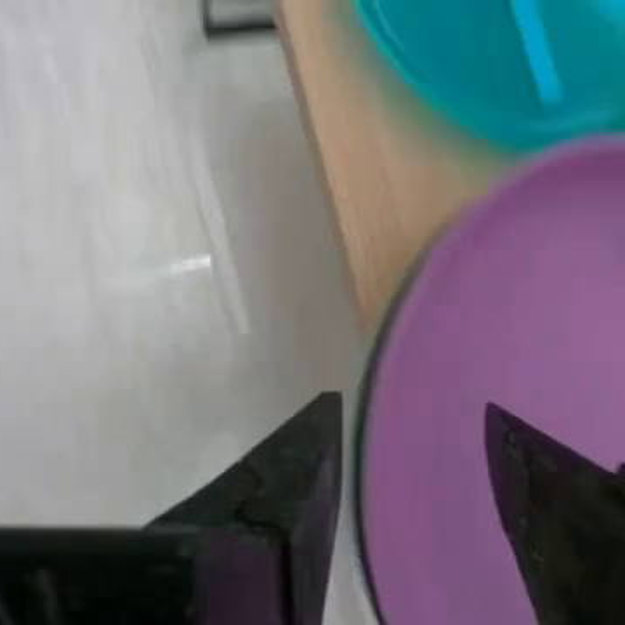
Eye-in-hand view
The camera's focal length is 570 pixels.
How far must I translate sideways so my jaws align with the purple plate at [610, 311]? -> right: 8.1 centimeters
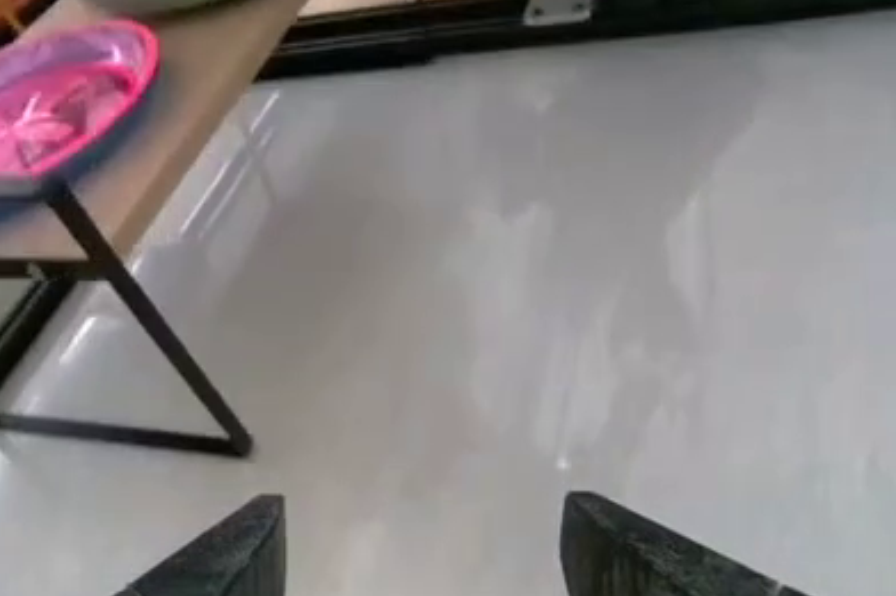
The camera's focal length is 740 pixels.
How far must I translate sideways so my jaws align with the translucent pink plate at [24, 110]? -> left: 17.9 centimeters
